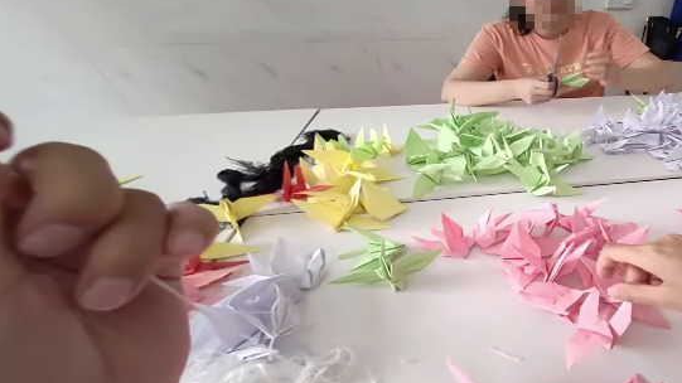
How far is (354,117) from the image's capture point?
1.100m

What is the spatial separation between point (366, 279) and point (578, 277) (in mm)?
235

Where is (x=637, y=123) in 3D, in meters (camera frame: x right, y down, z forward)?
(0.534, -0.194, 0.653)

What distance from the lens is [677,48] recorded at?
149.6cm

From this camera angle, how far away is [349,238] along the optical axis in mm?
583

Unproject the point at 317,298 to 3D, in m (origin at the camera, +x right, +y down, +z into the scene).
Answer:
(-0.026, 0.155, 0.489)

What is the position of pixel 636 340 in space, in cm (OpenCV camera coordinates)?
(24.8, 18.3, 28.5)

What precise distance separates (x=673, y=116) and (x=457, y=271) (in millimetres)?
644

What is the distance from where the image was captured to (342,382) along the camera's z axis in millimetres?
362

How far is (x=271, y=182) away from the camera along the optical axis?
0.761m

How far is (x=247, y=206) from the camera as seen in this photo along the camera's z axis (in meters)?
0.682

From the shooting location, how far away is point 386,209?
0.606 meters

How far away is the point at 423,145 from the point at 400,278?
0.385m

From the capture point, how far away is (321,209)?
2.115ft

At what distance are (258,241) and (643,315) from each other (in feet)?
1.632

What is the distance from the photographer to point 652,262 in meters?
0.213
